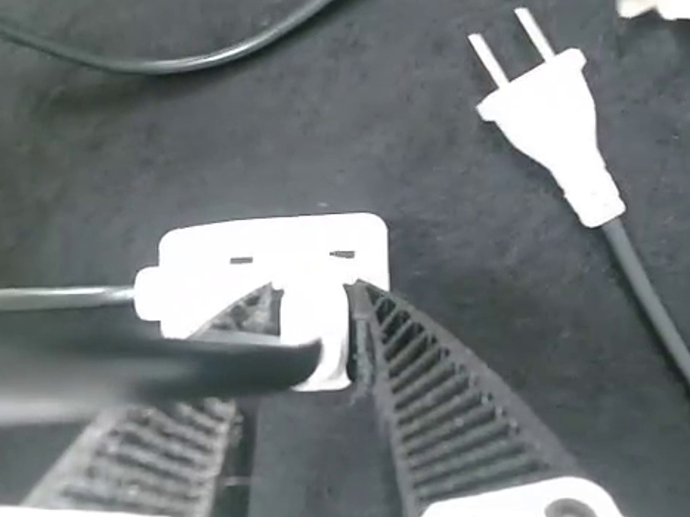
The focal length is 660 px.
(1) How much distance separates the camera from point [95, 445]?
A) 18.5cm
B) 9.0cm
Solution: B
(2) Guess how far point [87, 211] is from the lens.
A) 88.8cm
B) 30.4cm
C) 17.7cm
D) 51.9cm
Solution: C
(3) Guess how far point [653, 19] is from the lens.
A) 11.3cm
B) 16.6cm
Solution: B
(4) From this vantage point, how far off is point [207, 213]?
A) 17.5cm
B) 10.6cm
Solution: A
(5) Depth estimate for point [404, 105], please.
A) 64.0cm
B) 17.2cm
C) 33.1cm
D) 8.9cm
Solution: B
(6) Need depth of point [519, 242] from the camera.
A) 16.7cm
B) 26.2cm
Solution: A
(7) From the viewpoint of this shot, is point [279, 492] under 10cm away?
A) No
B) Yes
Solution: A
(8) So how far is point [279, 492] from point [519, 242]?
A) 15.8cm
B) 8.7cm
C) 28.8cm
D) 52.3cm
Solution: B
